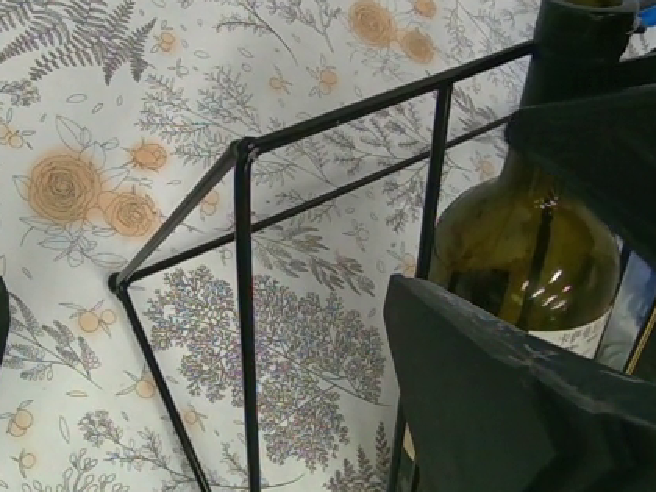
estimated depth of the bottle at (524, 247): 27cm
measured depth of the point at (205, 53): 43cm
camera-to-point at (78, 216) distance: 37cm
estimated depth of the point at (208, 152): 41cm
camera range to the point at (327, 317): 43cm
dist the point at (208, 152) to the point at (205, 53): 7cm
depth to the point at (591, 322): 28cm
